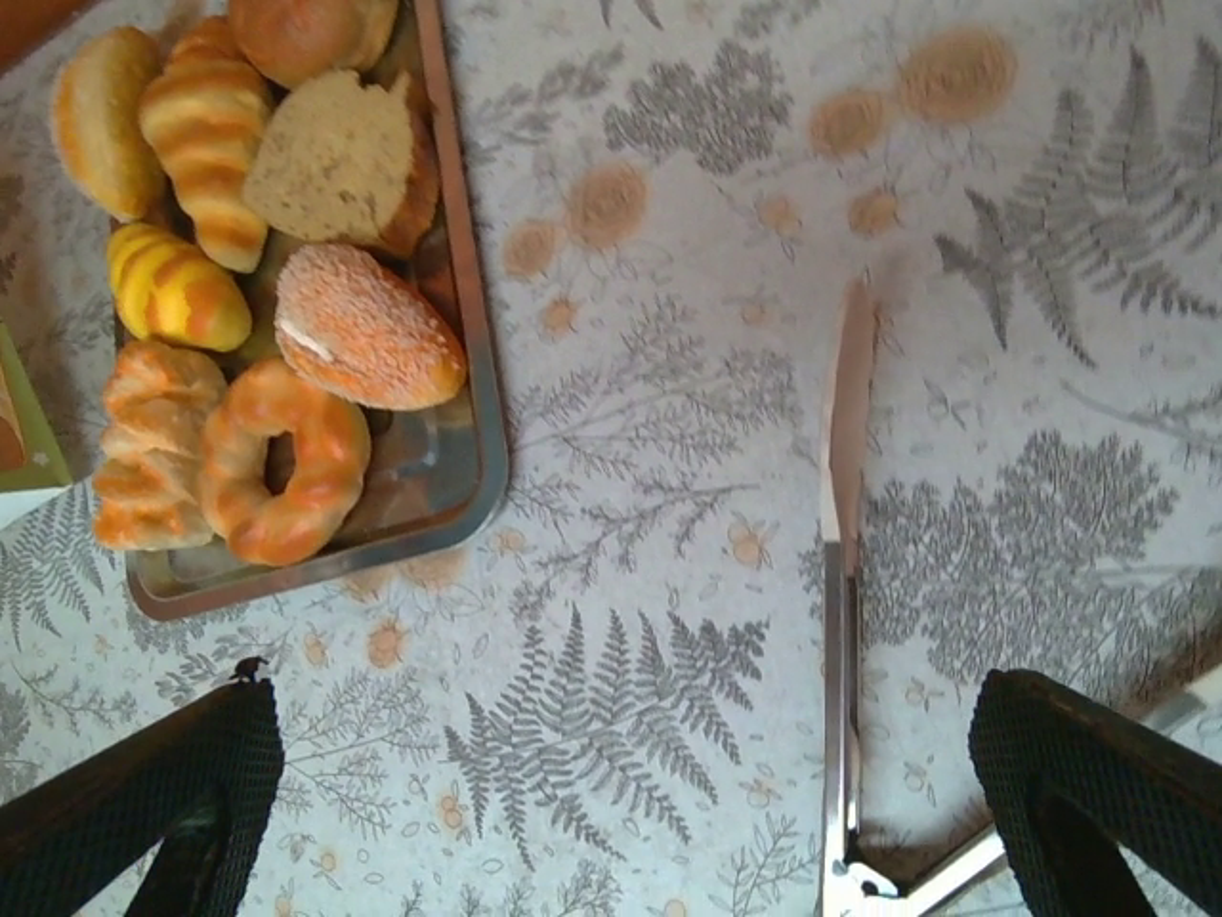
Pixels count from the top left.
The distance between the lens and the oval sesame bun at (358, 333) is 32 cm.
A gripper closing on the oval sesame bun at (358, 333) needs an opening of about 6 cm.
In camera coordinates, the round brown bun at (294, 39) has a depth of 37 cm.
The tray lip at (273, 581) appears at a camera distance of 37 cm.
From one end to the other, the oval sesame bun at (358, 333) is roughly 10 cm.
